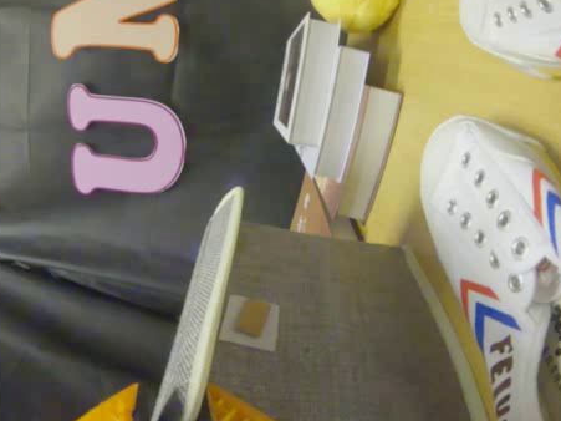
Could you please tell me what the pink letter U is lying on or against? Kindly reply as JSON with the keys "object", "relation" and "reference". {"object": "pink letter U", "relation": "on", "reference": "black sheet"}
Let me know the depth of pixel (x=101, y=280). approx. 1251 mm
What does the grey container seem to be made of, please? Woven fabric
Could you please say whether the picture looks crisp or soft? Soft and slightly blurry
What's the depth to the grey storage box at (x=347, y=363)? approx. 209 mm
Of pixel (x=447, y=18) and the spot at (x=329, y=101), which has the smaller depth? pixel (x=447, y=18)
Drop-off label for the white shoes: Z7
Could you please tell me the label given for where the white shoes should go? Z7
